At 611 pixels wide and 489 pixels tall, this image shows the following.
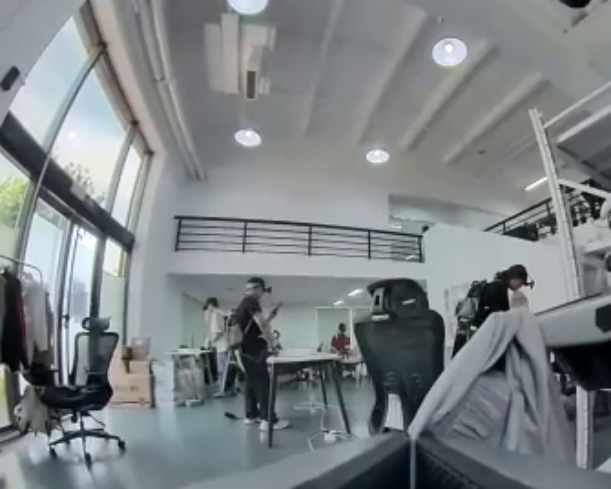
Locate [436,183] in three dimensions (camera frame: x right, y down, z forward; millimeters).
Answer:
(3407, -1761, 6811)

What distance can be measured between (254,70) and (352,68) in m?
1.750

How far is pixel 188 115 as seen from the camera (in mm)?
5790

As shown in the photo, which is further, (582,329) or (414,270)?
(414,270)

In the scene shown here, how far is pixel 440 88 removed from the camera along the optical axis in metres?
4.506

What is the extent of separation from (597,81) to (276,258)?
5.970 meters

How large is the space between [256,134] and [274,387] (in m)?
4.990

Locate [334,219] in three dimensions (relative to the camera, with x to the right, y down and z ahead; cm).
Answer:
(66.7, -58.7, 658.1)

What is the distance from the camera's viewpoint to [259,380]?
9.379ft

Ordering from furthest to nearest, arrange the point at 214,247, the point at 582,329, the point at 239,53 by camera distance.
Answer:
the point at 214,247
the point at 239,53
the point at 582,329

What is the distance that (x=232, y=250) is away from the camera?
20.506 ft

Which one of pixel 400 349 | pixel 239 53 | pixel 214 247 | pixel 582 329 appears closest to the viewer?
pixel 582 329

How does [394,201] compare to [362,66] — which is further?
[394,201]

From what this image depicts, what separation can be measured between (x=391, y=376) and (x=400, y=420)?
0.725 ft

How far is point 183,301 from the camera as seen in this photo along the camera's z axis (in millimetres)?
6552

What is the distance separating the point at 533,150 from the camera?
4.829 m

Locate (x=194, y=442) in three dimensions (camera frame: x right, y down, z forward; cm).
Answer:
(-117.3, 176.0, 226.4)

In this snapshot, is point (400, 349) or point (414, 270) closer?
point (400, 349)

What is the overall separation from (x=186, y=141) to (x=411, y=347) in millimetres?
5908

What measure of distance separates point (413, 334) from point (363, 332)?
11.49 inches

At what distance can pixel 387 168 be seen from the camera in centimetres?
689.1

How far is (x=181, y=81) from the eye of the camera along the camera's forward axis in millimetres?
4923

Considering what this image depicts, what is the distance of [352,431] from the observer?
2272 mm
